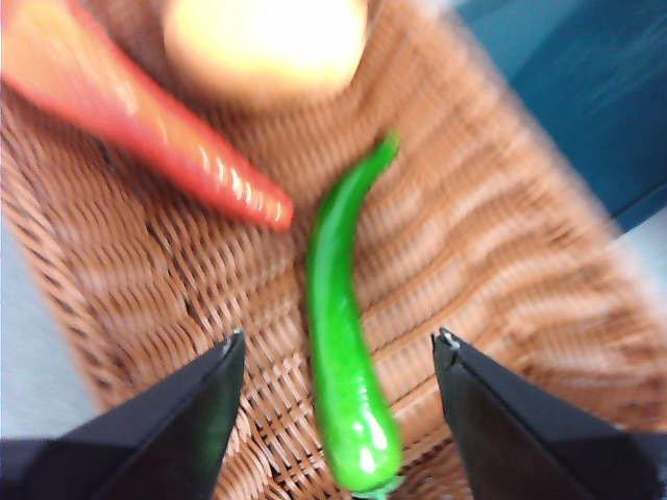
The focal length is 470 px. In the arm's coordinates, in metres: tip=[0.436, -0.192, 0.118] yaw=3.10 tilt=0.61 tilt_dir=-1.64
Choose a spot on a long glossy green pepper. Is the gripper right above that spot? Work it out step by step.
Long glossy green pepper: at (344, 345)
Spot straight below the gripper: (338, 354)
Error right in the image ≈ 0.003 m
Error up in the image ≈ 0.004 m
Image right, in the arm's axes = (cos(yaw), sin(yaw)) = (cos(3.10), sin(3.10)) = (-0.999, 0.042)
Image up, in the arm's axes = (-sin(yaw), cos(yaw)) = (-0.042, -0.999)
Move = error right × image right + error up × image up = 0.003 × (-0.999, 0.042) + 0.004 × (-0.042, -0.999) = (-0.003, -0.004) m
Goal = tip + move = (0.436, -0.192) + (-0.003, -0.004) = (0.433, -0.196) m
Length of the move = √((-0.003)² + (-0.004)²) = 0.005 m
Lined up (within 0.02 m)? 0.005 < 0.02, so yes
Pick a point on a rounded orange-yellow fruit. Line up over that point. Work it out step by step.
Rounded orange-yellow fruit: at (266, 43)
Spot straight below the gripper: (338, 354)
Error right in the image ≈ -0.031 m
Error up in the image ≈ 0.131 m
Image right, in the arm's axes = (cos(yaw), sin(yaw)) = (cos(3.10), sin(3.10)) = (-0.999, 0.042)
Image up, in the arm's axes = (-sin(yaw), cos(yaw)) = (-0.042, -0.999)
Move = error right × image right + error up × image up = -0.031 × (-0.999, 0.042) + 0.131 × (-0.042, -0.999) = (0.025, -0.132) m
Goal = tip + move = (0.436, -0.192) + (0.025, -0.132) = (0.461, -0.324) m
Length of the move = √(0.025² + (-0.132)²) = 0.134 m
Lined up before the move (within 0.02 m)? 0.134 ≥ 0.02, so no
